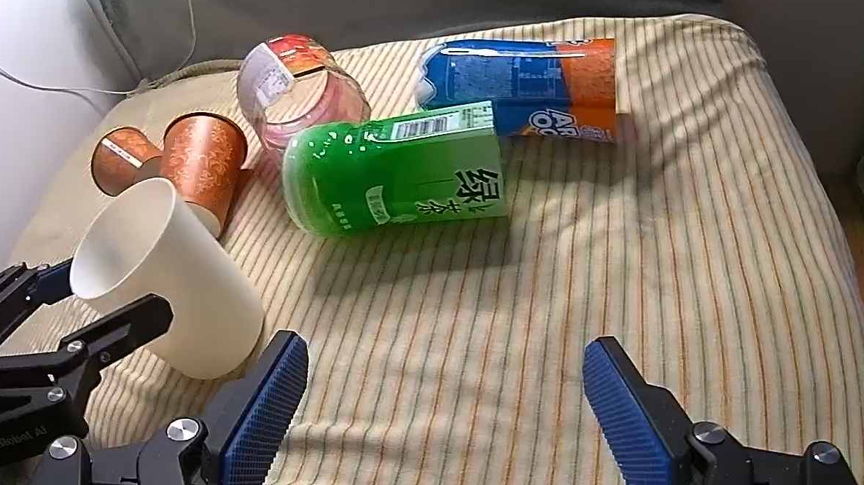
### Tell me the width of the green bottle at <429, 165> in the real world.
The green bottle at <429, 165>: about 2 inches.

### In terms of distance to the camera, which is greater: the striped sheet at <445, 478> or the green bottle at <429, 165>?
the green bottle

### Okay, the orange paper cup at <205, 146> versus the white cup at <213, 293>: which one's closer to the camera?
The closer one is the white cup.

